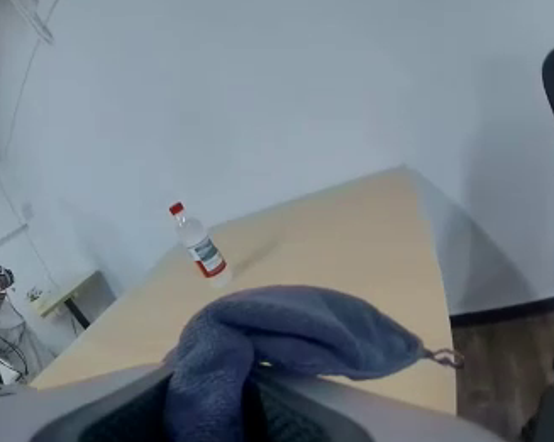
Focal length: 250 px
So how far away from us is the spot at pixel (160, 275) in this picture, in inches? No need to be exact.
34 inches
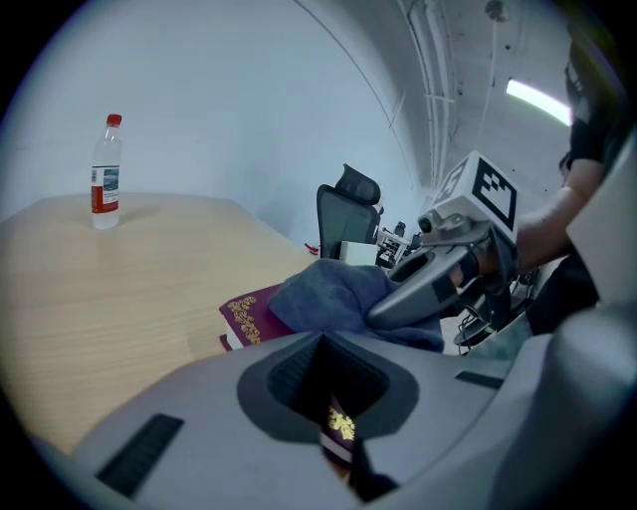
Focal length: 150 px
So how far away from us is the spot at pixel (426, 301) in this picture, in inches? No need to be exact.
4 inches
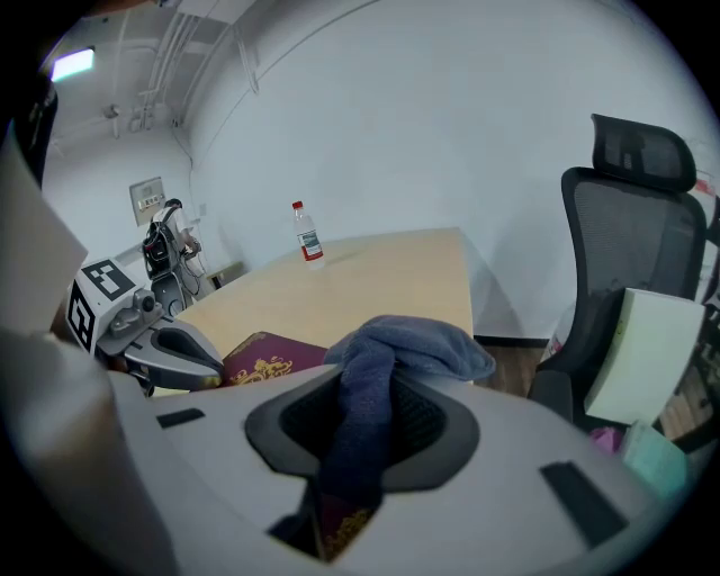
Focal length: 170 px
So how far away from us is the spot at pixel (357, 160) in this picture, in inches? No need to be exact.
30 inches
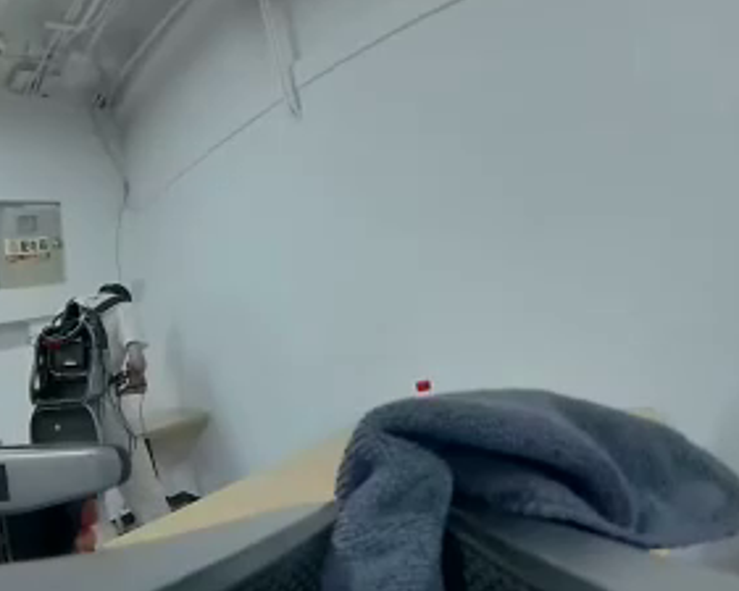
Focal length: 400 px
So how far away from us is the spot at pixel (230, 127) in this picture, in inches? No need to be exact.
75 inches
